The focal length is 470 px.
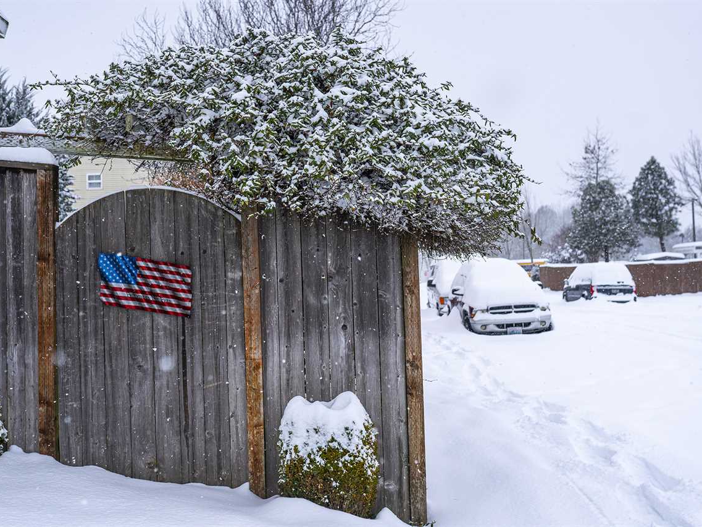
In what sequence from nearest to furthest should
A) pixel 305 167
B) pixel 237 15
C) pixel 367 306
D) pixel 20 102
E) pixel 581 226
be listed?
pixel 305 167
pixel 367 306
pixel 237 15
pixel 20 102
pixel 581 226

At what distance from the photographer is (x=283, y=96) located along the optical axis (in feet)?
10.7

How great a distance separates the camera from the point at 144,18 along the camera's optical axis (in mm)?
10907

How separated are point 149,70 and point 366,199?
196 cm

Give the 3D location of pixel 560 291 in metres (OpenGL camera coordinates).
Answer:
(13.17, -1.75, -29.66)

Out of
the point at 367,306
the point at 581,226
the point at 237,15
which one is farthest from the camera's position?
the point at 581,226

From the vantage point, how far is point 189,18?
10927mm

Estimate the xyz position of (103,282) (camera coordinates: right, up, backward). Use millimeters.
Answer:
(-1797, -134, -3436)

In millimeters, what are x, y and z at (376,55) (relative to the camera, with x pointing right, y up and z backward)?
(193, 1577, -3591)

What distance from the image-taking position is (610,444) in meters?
4.38

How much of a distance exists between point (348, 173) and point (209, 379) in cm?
182

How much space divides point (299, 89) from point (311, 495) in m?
2.74

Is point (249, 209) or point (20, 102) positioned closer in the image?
point (249, 209)

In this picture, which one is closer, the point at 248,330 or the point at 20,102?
the point at 248,330

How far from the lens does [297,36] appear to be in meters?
3.55

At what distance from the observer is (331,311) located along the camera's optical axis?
3608 mm

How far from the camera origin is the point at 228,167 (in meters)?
3.05

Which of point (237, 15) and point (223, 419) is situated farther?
point (237, 15)

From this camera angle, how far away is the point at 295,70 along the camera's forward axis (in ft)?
10.6

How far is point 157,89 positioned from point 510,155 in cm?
271

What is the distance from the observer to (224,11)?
35.1 ft

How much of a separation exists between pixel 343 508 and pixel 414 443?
747mm

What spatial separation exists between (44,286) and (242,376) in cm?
155
